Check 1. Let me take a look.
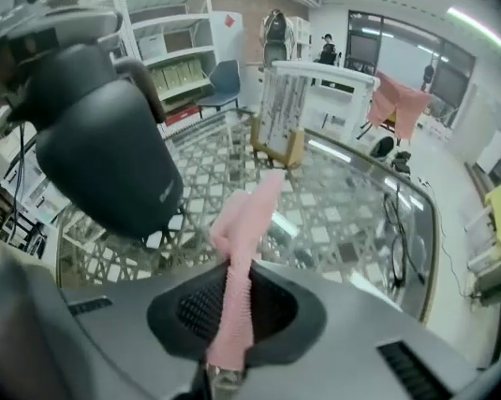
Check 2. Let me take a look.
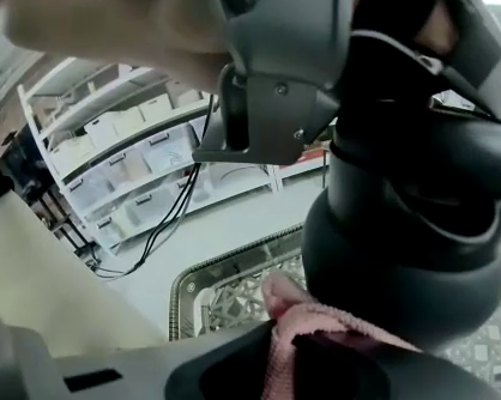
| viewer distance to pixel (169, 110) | 1482 mm |
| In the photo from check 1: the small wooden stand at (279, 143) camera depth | 238 mm |
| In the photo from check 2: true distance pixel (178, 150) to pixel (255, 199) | 865 mm |
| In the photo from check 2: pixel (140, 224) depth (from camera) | 1767 mm |
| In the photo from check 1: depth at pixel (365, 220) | 184 mm |
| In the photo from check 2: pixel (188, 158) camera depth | 1610 mm |
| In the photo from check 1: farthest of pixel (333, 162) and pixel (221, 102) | pixel (221, 102) |
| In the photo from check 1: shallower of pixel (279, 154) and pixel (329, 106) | pixel (279, 154) |
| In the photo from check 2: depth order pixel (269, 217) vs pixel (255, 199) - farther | pixel (255, 199) |
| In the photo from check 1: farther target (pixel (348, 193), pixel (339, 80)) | pixel (339, 80) |
